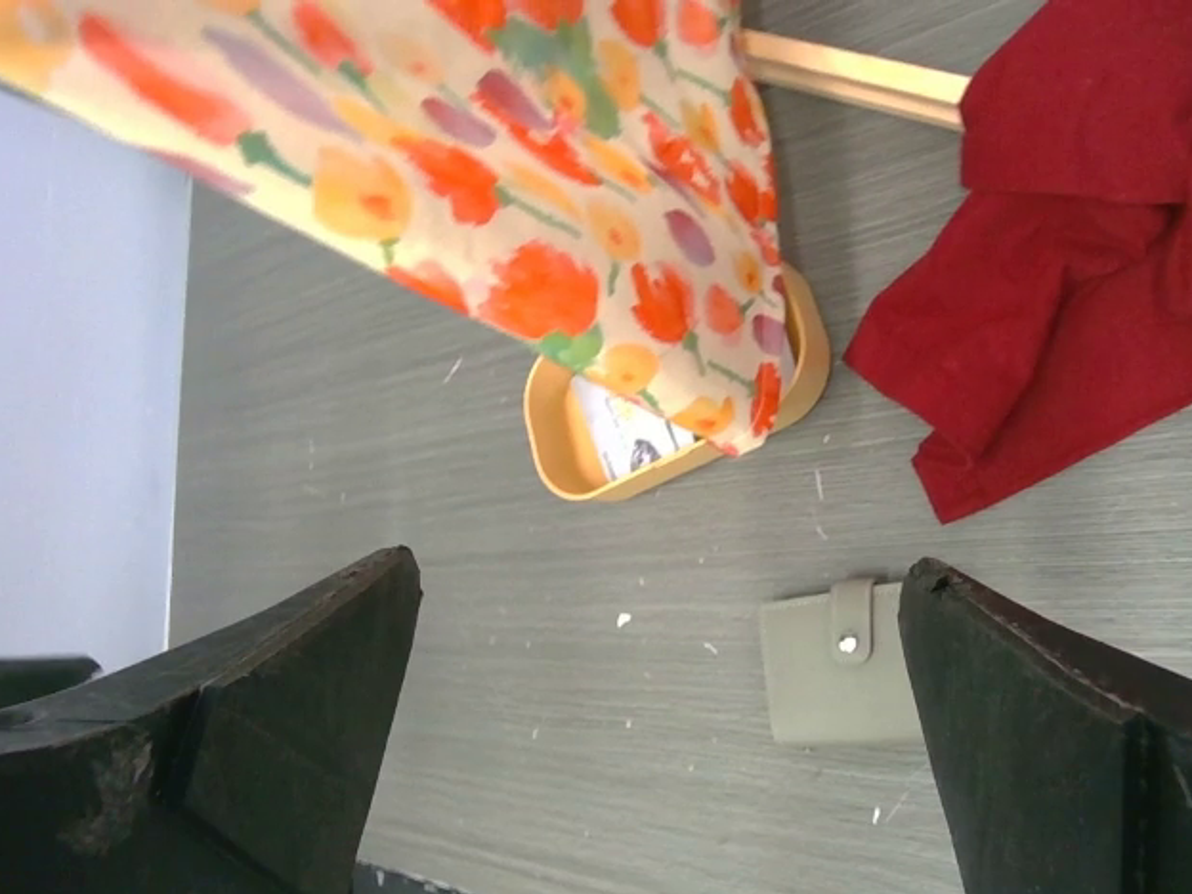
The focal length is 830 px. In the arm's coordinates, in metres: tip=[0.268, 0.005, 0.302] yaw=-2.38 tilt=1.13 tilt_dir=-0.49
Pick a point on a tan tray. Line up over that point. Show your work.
Tan tray: pixel (554, 421)
Where the gripper would land: (1004, 588)
Offset right in the image ≈ -0.264 m
Offset up in the image ≈ 0.110 m
Image right, in the arm's axes = (cos(yaw), sin(yaw)) = (cos(-2.38), sin(-2.38)) = (-0.724, -0.690)
Image up, in the arm's axes = (-sin(yaw), cos(yaw)) = (0.690, -0.724)
Move = offset right · image right + offset up · image up = -0.264 · (-0.724, -0.690) + 0.110 · (0.690, -0.724) = (0.267, 0.103) m
New position = tip + move = (0.268, 0.005) + (0.267, 0.103) = (0.535, 0.108) m
Distance to move = √(0.267² + 0.103²) = 0.286 m
Lined up already (within 0.02 m)? 0.286 ≥ 0.02, so no
